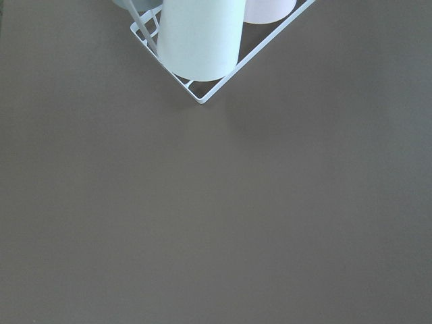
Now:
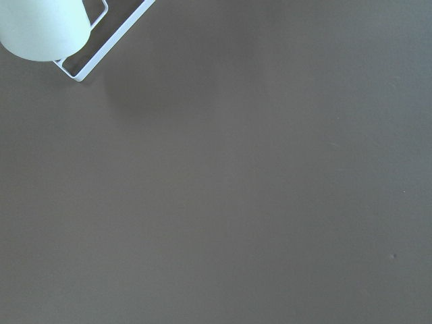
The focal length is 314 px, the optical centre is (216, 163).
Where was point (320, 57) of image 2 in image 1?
out of view
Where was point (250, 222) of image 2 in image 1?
[390, 264]
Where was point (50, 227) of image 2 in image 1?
[185, 242]
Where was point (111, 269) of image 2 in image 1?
[241, 293]
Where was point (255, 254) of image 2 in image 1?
[393, 298]
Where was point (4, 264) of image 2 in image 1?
[135, 273]
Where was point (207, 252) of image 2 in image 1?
[342, 289]
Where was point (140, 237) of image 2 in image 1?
[274, 264]
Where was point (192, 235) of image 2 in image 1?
[328, 269]
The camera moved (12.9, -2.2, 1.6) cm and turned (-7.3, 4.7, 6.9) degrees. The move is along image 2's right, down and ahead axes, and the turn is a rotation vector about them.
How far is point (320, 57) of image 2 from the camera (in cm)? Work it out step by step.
In image 1: out of view, so can't triangulate
Estimated depth ≈ 34.6 cm
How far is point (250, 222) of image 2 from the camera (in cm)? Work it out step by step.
In image 1: (390, 264)
Lens distortion: small
Without the rotation = (390, 264) rotated by (7.3, -4.7, -6.9) degrees = (361, 200)
Parallax in x = 361 - 250 = 111 px
Pixels from centre = 361 - 216 = 145 px
Depth = (focal length * move right - pixels from centre * move ahead) / parallax = (314 * 12.9 - 145 * 1.6) / 111 = (4050.6 - 232) / 111 = 3818.6 / 111 = 34.4 cm
